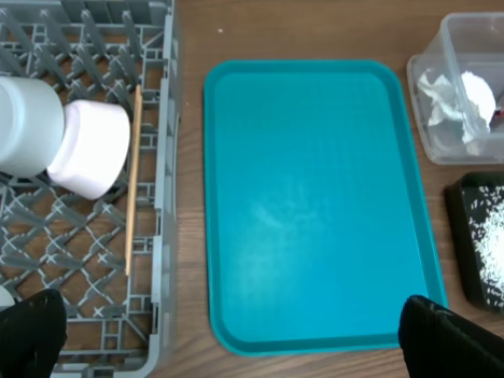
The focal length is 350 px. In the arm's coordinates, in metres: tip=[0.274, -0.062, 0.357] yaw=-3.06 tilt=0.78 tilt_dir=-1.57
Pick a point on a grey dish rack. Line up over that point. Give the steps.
Grey dish rack: pixel (7, 231)
Spot straight below the gripper: (207, 303)
Offset right in the picture ≈ -0.254 m
Offset up in the picture ≈ 0.081 m
Picture right, in the arm's axes = (cos(yaw), sin(yaw)) = (cos(-3.06), sin(-3.06)) = (-0.997, -0.082)
Picture up, in the arm's axes = (-sin(yaw), cos(yaw)) = (0.082, -0.997)
Move = offset right · picture right + offset up · picture up = -0.254 · (-0.997, -0.082) + 0.081 · (0.082, -0.997) = (0.260, -0.060) m
New position = tip + move = (0.274, -0.062) + (0.260, -0.060) = (0.534, -0.122) m
Distance to move = √(0.260² + (-0.060)²) = 0.267 m
Lined up before the move (within 0.02 m)? 0.267 ≥ 0.02, so no
